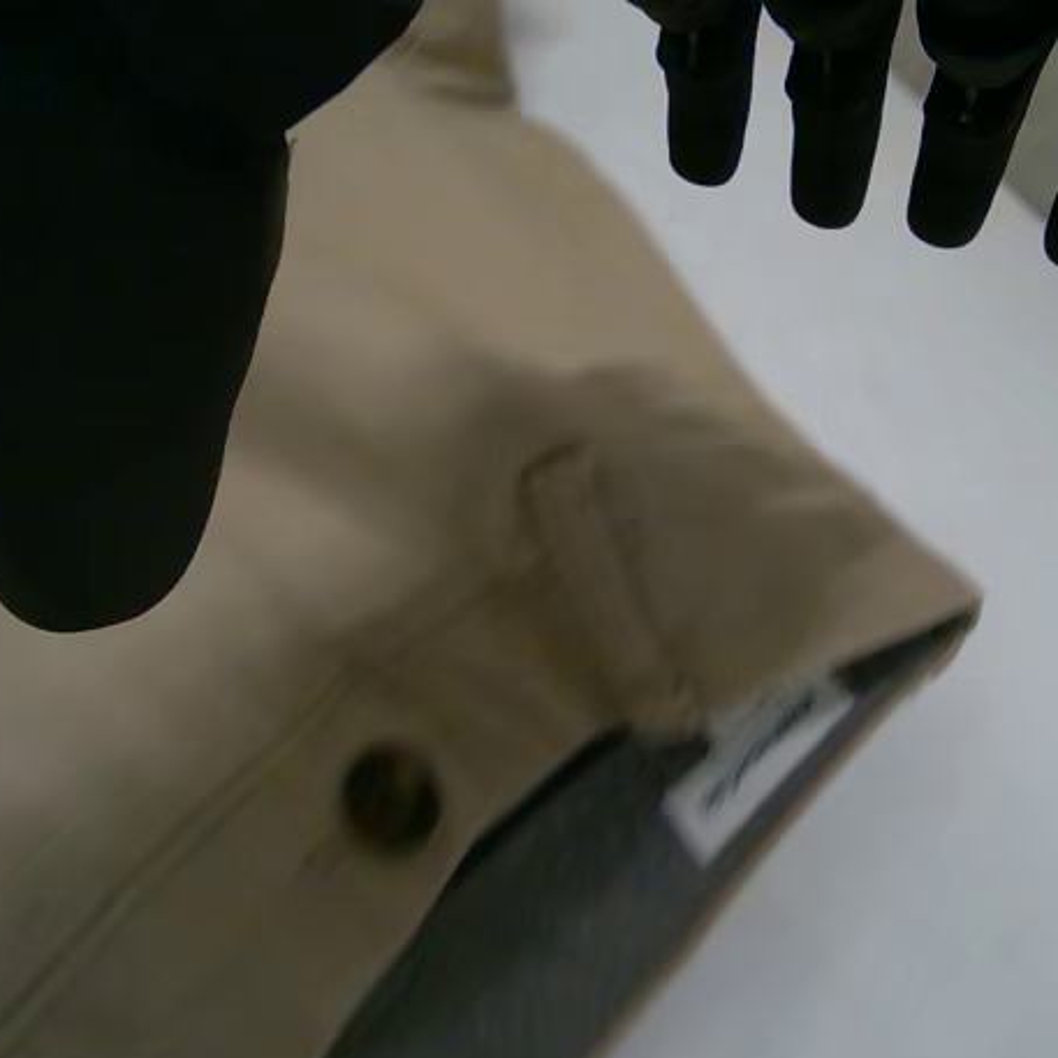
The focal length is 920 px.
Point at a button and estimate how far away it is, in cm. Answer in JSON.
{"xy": [394, 795], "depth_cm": 17.2}
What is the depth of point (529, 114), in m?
0.358
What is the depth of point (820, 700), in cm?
24.4
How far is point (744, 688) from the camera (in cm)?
18.7
